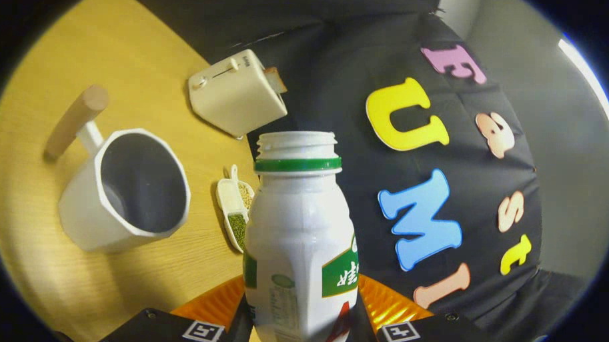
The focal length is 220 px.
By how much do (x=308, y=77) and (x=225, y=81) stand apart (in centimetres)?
55.1

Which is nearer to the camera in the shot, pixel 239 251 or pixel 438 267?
pixel 239 251

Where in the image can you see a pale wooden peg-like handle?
[76, 121]

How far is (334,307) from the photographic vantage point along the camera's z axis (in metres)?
0.083

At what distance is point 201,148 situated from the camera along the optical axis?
1.365ft

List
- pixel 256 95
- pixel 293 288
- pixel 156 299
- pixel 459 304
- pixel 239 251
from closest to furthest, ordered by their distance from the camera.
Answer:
1. pixel 293 288
2. pixel 156 299
3. pixel 239 251
4. pixel 256 95
5. pixel 459 304

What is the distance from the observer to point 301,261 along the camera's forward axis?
0.079 m

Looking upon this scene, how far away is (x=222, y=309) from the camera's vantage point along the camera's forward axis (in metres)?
0.083

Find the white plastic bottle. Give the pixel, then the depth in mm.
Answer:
(301,254), 79 mm

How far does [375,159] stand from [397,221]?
0.887 feet

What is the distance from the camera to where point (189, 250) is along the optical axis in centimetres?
23.4

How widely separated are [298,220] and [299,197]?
0.033 feet

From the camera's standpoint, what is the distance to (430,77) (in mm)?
801

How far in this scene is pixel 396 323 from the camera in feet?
0.224

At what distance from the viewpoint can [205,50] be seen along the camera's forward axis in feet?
2.448

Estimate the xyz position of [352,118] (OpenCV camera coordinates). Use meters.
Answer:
(0.179, -0.230, 0.790)

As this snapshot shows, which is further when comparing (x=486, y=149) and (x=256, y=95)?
(x=486, y=149)

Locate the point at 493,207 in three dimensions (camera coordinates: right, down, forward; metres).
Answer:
(0.827, 0.156, 0.677)

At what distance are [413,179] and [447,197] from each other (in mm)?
170
